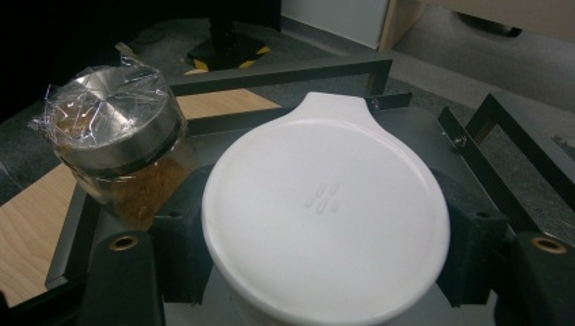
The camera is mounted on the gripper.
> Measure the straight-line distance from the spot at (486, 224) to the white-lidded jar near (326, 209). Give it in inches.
Close to 1.5 inches.
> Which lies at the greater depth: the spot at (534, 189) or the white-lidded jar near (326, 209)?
Looks like the spot at (534, 189).
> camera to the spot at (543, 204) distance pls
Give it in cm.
About 106.0 centimeters from the camera.
